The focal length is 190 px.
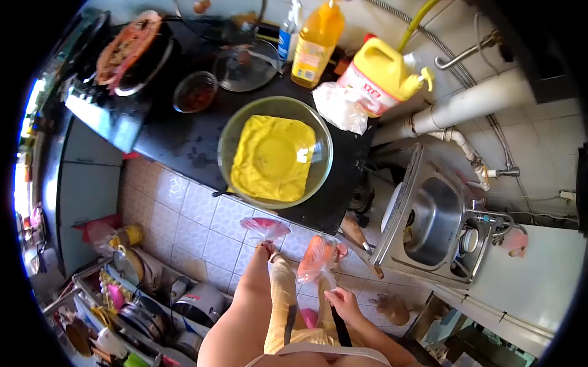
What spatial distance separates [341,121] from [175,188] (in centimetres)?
114.9

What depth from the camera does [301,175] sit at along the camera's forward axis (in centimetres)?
45.0

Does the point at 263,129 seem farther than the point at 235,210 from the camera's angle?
No

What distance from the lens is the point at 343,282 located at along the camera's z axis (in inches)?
50.01

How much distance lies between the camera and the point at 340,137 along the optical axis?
47.9 cm

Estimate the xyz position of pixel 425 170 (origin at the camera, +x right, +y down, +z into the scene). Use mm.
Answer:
(408, -67, 541)

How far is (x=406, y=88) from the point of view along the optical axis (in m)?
0.302

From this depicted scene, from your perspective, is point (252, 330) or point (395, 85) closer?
point (252, 330)

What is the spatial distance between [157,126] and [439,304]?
114.65 inches

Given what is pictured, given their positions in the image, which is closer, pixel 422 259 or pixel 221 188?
pixel 221 188

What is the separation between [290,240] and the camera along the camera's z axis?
1.196 m

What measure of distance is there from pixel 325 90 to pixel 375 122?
0.591 ft

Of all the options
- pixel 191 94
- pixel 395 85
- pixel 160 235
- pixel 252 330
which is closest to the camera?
pixel 252 330

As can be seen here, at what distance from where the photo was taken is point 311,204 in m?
0.470

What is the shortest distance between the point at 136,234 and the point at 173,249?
37.1cm

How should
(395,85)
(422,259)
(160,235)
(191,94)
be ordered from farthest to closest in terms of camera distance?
(160,235) → (422,259) → (191,94) → (395,85)

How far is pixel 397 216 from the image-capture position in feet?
1.666

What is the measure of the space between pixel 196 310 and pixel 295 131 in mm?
1300

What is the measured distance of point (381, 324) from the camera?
1.357 m

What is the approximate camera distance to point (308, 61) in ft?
1.093

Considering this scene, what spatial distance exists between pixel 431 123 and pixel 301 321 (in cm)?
81.0

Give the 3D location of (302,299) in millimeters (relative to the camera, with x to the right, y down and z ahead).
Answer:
(-15, 821, 1249)

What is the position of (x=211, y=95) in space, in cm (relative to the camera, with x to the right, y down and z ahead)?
(-24.7, -25.5, 41.1)
